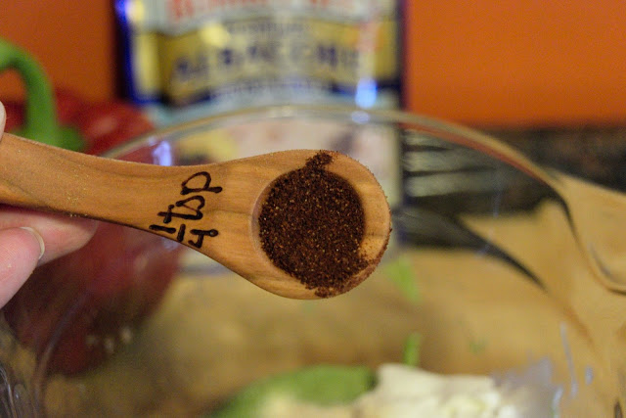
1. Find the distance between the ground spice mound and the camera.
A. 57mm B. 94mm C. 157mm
C. 157mm
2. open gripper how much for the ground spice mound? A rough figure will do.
16mm.
